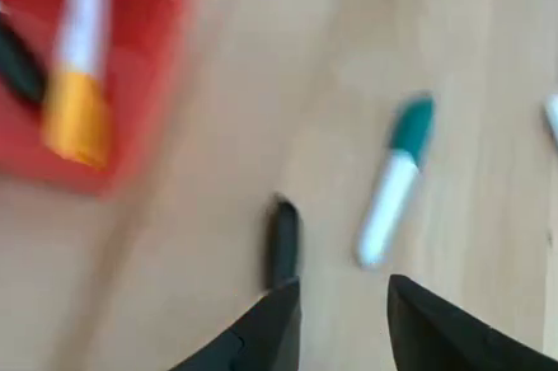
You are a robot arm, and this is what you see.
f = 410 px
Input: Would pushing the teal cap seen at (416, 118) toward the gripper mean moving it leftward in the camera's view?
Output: yes
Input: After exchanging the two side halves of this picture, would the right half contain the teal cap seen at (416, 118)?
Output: no
